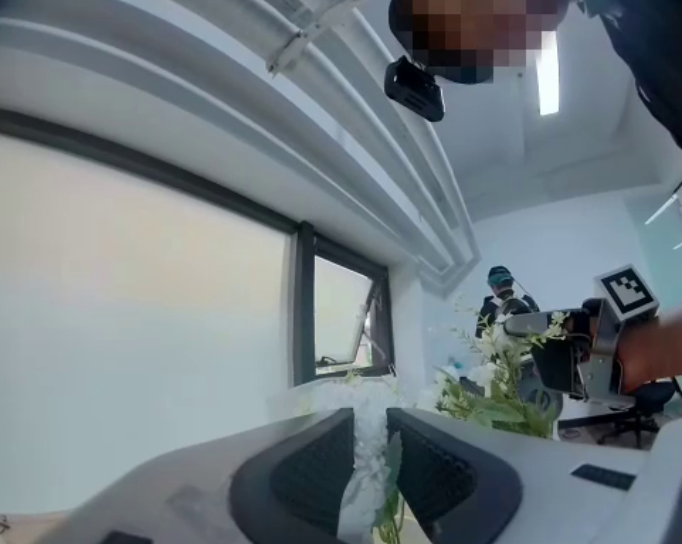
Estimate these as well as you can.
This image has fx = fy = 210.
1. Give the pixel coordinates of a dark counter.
I don't see a dark counter.
